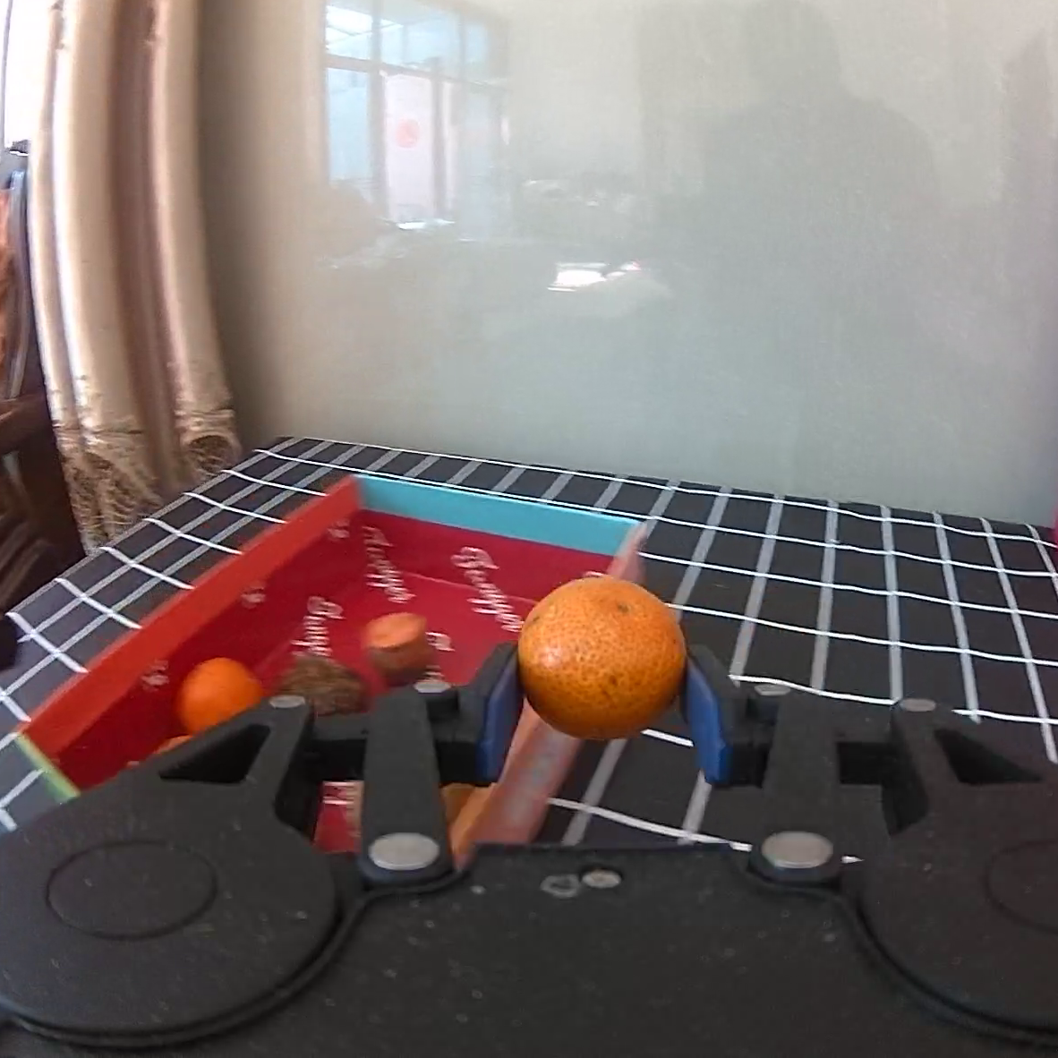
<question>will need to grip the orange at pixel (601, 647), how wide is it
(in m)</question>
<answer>0.029 m.</answer>
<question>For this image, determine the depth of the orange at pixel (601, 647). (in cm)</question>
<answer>11.1 cm.</answer>
